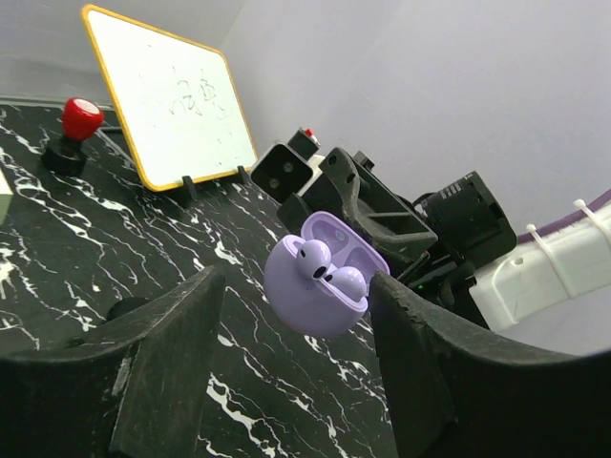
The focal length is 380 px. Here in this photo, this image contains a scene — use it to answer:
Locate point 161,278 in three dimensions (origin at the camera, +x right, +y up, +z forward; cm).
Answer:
(-13.7, -4.7, 37.3)

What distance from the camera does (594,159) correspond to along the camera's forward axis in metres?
0.540

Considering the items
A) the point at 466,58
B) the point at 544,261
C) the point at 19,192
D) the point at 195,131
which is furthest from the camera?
the point at 466,58

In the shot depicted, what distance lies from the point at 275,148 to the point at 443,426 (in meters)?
0.259

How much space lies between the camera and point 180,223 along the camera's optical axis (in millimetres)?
458

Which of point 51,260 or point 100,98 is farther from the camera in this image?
point 100,98

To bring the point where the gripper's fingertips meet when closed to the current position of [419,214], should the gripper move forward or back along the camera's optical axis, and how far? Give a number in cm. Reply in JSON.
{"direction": "forward", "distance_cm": 16.3}

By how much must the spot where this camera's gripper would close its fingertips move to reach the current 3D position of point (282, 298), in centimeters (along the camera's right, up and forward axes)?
(-0.5, -1.1, 1.7)

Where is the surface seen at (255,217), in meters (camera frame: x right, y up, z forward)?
(-0.068, 0.023, 0.590)

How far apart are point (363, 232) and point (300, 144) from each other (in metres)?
0.162

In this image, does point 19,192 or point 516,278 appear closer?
point 516,278

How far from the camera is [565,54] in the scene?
0.525 m

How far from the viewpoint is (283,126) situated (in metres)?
0.705

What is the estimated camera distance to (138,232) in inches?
15.84

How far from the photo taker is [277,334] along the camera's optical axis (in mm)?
418

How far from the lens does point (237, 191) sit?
618 millimetres

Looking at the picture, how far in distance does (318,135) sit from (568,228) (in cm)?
45.7

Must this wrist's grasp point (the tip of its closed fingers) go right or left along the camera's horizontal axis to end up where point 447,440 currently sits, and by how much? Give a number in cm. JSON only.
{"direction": "right", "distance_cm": 3.1}

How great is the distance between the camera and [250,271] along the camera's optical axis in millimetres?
475

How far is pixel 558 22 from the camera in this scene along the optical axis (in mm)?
520

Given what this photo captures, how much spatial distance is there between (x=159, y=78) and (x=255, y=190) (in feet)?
0.802

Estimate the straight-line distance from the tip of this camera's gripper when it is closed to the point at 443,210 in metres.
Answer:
0.200

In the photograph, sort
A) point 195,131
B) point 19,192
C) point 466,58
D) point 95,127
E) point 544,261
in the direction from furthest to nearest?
point 466,58 → point 195,131 → point 95,127 → point 19,192 → point 544,261

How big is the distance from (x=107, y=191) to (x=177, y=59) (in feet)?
0.755

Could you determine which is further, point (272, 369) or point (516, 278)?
point (272, 369)

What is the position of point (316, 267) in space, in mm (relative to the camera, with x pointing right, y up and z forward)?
(7, -15, 155)

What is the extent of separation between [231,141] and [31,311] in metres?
0.411
